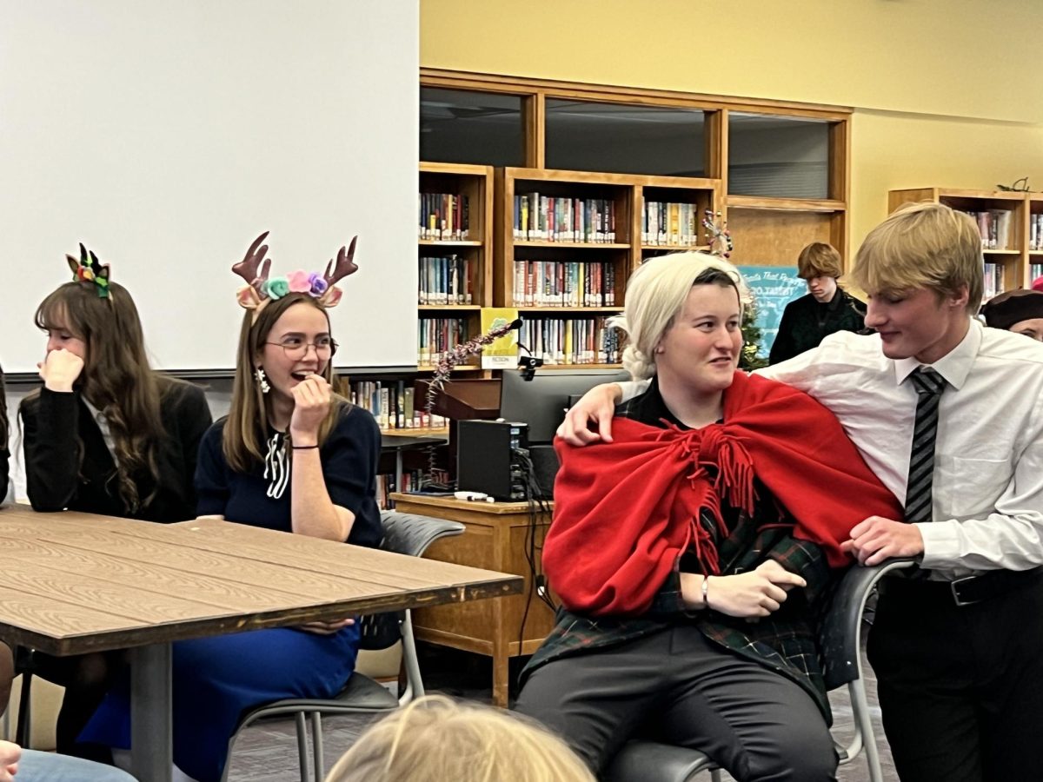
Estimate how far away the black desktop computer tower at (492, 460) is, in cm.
482.4
